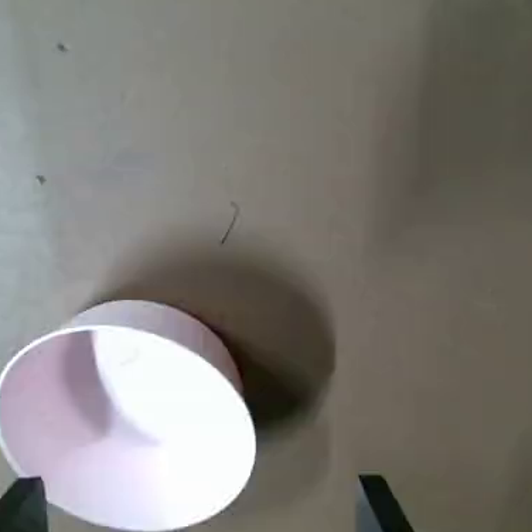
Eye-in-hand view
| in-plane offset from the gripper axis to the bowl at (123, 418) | left: 5.4 centimetres and down: 3.3 centimetres |
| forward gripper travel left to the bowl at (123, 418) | 14.5 centimetres |
